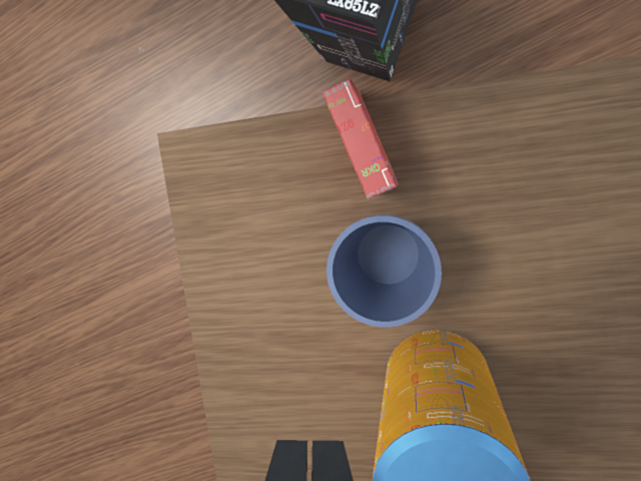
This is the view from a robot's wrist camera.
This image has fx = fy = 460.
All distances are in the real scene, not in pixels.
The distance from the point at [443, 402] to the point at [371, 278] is 110 millimetres.
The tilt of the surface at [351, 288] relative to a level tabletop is 82 deg.
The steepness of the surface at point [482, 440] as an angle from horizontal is 45 deg.
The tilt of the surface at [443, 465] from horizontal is 0 deg.
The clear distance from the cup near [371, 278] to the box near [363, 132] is 9 millimetres.
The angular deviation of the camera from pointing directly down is 14 deg.
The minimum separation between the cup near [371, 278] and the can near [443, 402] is 24 millimetres.
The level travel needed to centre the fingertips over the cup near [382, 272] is 7 millimetres.
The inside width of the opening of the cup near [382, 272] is 55 millimetres.
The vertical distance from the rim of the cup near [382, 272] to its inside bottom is 51 millimetres.
